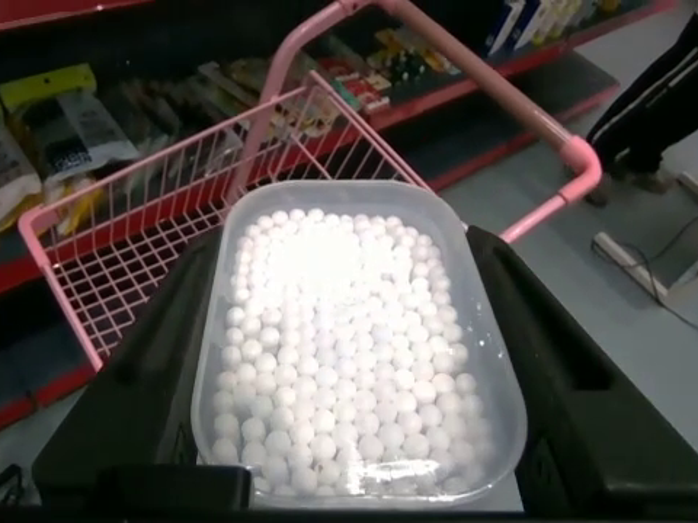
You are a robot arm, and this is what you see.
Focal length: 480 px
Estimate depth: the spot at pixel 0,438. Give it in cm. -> 96.9
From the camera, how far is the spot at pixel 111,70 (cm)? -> 88.8
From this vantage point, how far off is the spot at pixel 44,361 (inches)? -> 39.6
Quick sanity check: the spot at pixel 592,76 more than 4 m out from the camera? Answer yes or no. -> no
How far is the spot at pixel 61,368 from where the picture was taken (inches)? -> 39.8
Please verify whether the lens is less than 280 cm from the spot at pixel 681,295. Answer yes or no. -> yes
